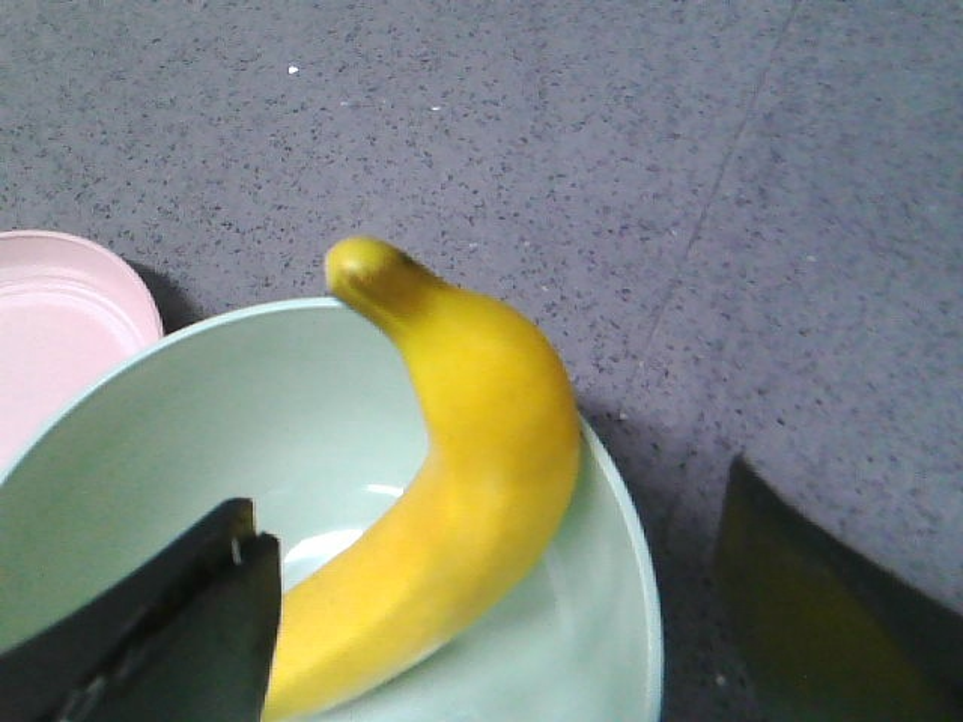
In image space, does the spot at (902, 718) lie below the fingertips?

Yes.

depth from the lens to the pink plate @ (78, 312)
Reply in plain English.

The distance from the camera to the pink plate is 35.5 centimeters.

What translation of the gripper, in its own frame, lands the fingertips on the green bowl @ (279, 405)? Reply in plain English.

The hand-frame displacement from the fingertips to the green bowl @ (279, 405) is 7.4 centimeters to the left, 4.1 centimeters down and 13.9 centimeters forward.

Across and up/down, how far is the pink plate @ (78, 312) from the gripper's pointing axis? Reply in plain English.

The alignment correction needed for the pink plate @ (78, 312) in the gripper frame is 19.4 centimeters to the left and 4.0 centimeters down.

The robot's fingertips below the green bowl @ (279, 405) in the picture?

Yes.

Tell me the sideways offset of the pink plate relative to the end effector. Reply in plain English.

With respect to the gripper tips, the lateral displacement of the pink plate is 19.4 centimeters to the left.

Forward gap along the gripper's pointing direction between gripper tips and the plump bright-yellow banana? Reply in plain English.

Along the tool axis, the plump bright-yellow banana sits beyond the tool tip by 5.9 centimeters.

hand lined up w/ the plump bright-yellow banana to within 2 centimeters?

no

